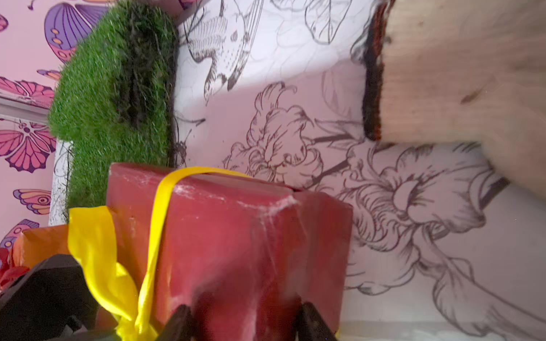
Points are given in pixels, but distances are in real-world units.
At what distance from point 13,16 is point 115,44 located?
8.10 inches

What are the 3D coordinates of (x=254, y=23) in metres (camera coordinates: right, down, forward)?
(-0.016, -0.106, 0.194)

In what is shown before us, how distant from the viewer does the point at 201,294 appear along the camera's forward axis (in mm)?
85

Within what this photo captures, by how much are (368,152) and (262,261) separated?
8.9 cm

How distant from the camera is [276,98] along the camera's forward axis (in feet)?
0.570

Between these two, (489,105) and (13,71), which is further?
(13,71)

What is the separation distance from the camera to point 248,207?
0.077 meters

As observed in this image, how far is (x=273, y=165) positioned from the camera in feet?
0.551

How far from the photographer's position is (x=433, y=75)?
0.114 m

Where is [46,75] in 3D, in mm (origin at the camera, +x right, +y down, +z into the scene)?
(-440, -172, 427)

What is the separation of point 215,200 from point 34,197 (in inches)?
30.05

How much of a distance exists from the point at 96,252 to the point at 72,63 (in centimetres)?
37.3

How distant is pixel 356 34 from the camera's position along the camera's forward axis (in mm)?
147

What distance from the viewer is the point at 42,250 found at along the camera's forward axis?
27.2cm

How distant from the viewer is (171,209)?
0.320 feet

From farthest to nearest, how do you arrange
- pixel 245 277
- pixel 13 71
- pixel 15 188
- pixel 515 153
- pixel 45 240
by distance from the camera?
pixel 15 188, pixel 13 71, pixel 45 240, pixel 515 153, pixel 245 277

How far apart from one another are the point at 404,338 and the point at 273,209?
95 millimetres

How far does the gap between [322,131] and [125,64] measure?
208 millimetres

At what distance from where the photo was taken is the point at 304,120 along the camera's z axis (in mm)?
159

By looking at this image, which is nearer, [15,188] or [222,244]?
[222,244]

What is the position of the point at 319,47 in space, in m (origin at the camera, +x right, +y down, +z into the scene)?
(0.027, -0.071, 0.159)

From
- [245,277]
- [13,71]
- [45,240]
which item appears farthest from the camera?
[13,71]

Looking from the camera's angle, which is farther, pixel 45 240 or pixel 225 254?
pixel 45 240
